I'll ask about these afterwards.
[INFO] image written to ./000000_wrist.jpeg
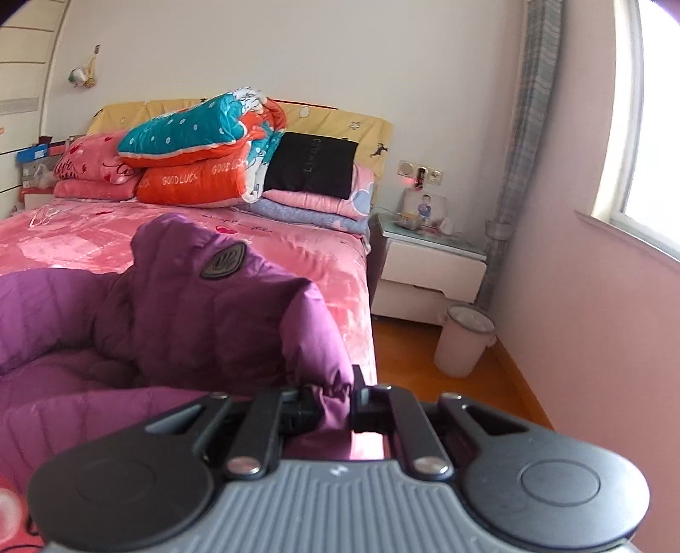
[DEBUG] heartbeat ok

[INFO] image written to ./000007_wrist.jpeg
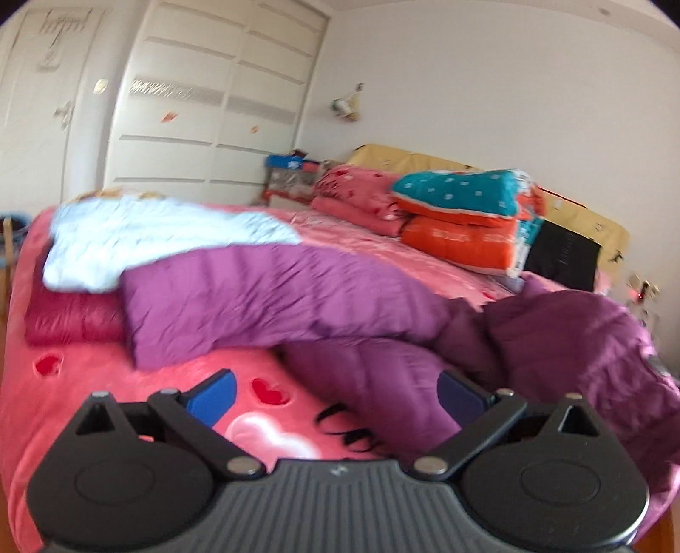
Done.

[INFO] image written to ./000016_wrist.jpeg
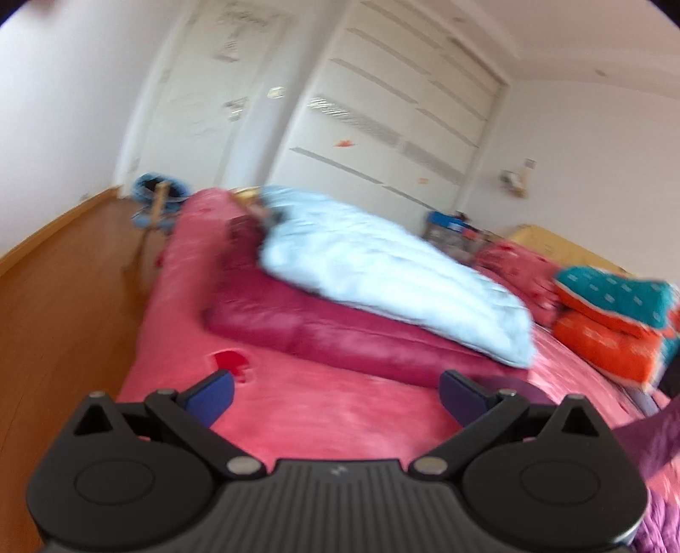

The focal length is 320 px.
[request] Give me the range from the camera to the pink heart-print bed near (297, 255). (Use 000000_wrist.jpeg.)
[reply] 90.6 cm
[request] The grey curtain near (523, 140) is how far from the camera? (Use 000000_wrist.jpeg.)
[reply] 116.2 cm
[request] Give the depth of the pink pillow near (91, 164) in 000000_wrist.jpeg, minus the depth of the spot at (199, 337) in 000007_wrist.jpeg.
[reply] 66.7 cm
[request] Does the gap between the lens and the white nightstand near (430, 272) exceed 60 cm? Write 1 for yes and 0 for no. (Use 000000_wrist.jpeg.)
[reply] 1
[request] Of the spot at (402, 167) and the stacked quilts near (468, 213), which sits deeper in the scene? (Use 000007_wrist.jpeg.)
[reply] the spot at (402, 167)
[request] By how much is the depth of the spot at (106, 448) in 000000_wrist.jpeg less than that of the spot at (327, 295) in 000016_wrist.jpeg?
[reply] 25.5 cm
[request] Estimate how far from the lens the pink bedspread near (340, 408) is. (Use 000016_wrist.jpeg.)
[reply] 27.4 cm
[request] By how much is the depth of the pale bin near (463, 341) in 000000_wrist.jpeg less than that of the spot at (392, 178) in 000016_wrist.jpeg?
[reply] 105.4 cm
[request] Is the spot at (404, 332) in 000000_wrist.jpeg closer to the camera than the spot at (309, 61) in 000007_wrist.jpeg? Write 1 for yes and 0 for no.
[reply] 1
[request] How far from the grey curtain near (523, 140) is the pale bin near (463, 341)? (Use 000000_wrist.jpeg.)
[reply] 98.3 cm
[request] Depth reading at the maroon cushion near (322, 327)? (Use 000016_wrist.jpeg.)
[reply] 30.6 cm
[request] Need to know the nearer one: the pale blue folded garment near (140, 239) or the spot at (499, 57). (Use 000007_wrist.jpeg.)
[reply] the pale blue folded garment near (140, 239)
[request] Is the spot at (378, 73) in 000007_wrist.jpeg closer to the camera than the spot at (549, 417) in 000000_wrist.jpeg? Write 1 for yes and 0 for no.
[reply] 0
